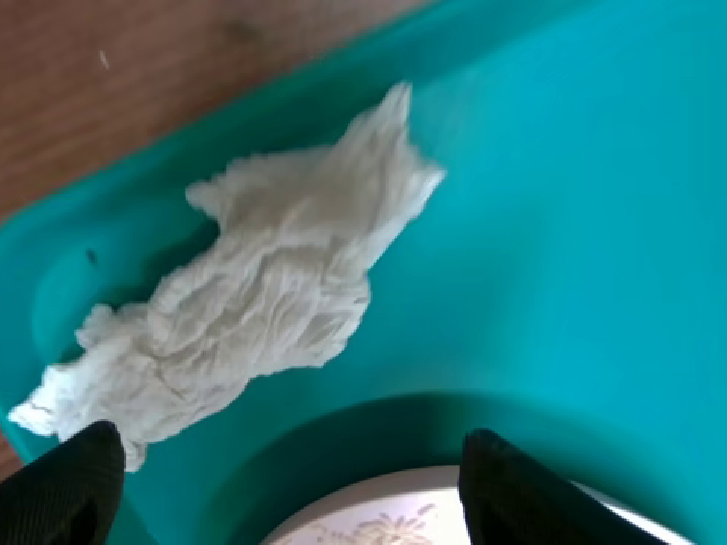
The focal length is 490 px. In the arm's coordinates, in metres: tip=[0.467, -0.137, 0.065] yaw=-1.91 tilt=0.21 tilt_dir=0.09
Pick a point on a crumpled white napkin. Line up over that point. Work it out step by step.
Crumpled white napkin: at (261, 280)
Where the gripper would land: (305, 347)
Offset right in the image ~ -0.012 m
Offset up in the image ~ 0.020 m
Image right, in the arm's axes = (cos(yaw), sin(yaw)) = (cos(-1.91), sin(-1.91)) = (-0.333, -0.943)
Image up, in the arm's axes = (-sin(yaw), cos(yaw)) = (0.943, -0.333)
Move = offset right * image right + offset up * image up = -0.012 * (-0.333, -0.943) + 0.020 * (0.943, -0.333) = (0.023, 0.005) m
Goal = tip + move = (0.467, -0.137) + (0.023, 0.005) = (0.490, -0.132) m
Length of the move = sqrt(0.023**2 + 0.005**2) = 0.024 m
Lined up before the move (within 0.02 m)? 0.024 >= 0.02, so no
